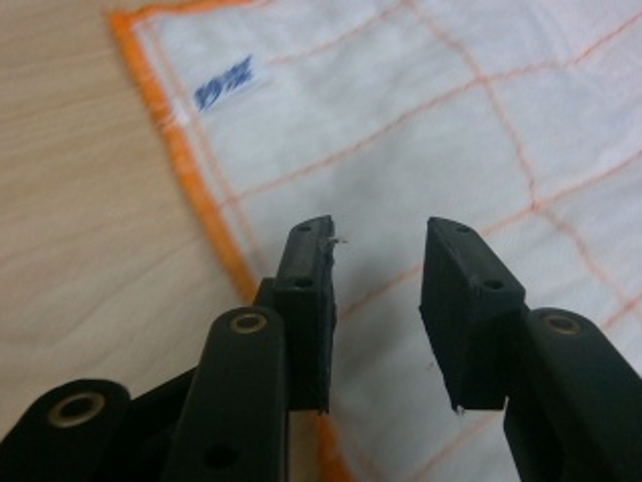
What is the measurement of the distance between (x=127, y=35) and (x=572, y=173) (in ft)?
0.55

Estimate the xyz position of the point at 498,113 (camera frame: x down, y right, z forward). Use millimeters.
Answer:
(-46, 64, 153)

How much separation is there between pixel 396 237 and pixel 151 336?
7.6cm

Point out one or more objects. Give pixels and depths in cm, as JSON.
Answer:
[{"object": "small blue label", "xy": [223, 85], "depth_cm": 15.6}, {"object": "cloth", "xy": [516, 121], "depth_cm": 15.2}]

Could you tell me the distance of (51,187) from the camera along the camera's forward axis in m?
0.14

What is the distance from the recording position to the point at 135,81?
156 mm

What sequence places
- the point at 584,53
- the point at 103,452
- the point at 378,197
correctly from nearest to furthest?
the point at 103,452, the point at 378,197, the point at 584,53

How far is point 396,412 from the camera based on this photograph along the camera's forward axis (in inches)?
4.49

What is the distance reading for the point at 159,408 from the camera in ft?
0.22

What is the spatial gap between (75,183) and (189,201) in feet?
0.12

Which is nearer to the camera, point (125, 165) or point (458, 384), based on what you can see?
point (458, 384)

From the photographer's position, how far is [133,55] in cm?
16.1

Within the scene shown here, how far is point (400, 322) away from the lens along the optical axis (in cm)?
12.4

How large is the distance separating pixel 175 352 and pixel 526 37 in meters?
0.17

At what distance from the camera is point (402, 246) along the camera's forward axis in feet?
0.44

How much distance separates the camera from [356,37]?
0.17 meters

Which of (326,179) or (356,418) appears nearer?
(356,418)

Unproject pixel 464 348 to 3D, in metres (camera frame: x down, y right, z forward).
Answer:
(0.019, 0.025, 0.075)
